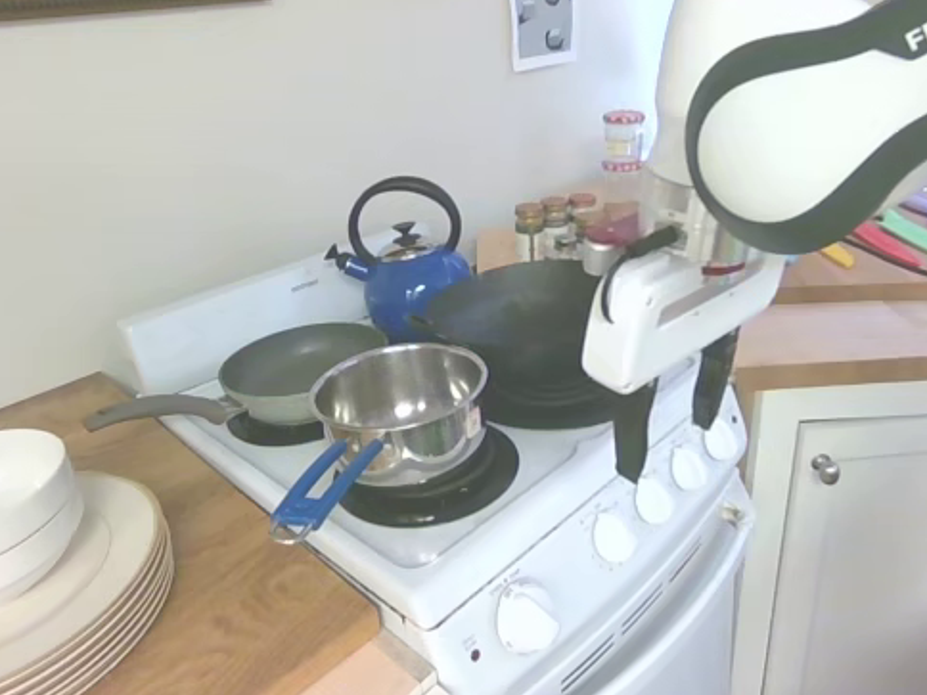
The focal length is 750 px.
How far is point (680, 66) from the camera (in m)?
0.445
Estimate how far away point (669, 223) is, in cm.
48.0
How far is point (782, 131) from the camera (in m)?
0.325
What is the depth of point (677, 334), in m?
0.500
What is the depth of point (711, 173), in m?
0.355
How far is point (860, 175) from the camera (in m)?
0.315
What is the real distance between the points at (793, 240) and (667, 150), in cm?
14.2
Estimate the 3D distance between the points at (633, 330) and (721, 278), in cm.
10.0
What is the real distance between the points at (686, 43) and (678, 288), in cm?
15.0
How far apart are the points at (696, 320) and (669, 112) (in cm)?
14.4
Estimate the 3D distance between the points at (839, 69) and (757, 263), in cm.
25.8
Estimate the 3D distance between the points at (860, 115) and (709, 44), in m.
0.140
